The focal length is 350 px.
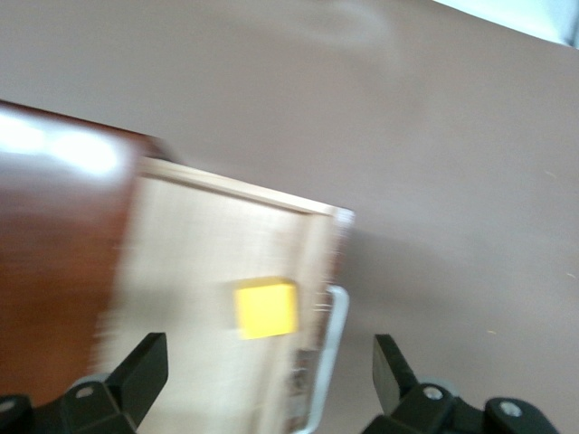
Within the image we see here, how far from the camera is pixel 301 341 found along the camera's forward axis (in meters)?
0.338

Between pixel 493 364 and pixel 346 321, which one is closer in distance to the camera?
pixel 346 321

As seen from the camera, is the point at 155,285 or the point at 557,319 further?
the point at 557,319

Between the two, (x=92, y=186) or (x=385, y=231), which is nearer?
(x=92, y=186)

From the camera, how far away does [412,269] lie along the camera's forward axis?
528mm

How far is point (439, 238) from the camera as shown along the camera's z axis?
534 mm

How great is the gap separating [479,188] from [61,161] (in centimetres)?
54.3

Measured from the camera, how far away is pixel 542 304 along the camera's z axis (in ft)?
1.841

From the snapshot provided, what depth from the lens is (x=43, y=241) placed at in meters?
0.262

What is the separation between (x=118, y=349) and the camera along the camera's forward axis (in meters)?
0.350

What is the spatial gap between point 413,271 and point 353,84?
11.53 inches

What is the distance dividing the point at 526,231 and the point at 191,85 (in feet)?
1.831

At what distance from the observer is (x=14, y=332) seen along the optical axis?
0.851ft

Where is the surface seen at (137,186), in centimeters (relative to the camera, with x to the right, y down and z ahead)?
(-12.0, -2.7, 27.1)

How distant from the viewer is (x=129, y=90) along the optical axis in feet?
1.533

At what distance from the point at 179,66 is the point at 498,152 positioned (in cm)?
49.4

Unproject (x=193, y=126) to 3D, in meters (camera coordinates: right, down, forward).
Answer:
(-0.136, -0.130, 0.480)

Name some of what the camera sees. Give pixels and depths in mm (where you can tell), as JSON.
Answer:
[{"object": "handle", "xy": [331, 348]}, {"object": "block", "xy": [266, 306], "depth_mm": 355}, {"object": "tray", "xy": [190, 262], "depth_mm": 365}]
